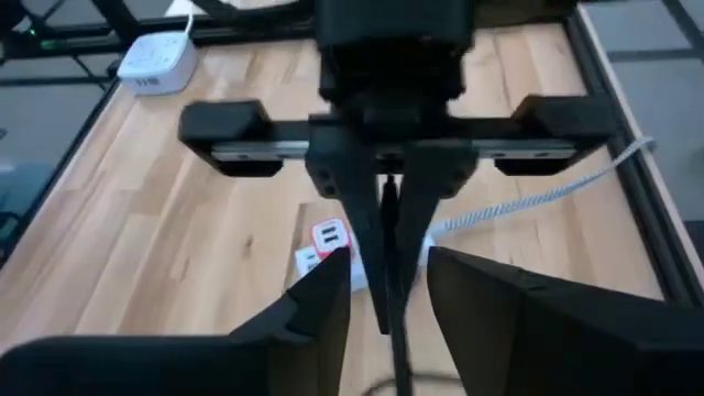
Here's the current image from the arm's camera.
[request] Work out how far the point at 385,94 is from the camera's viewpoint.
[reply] 14.9 cm
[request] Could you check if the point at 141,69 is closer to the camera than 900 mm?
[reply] yes
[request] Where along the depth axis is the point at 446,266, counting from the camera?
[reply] 9.4 cm
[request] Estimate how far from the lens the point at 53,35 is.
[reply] 69.4 cm
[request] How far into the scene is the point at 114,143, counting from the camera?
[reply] 52.8 cm
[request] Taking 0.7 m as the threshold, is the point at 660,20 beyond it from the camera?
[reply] yes
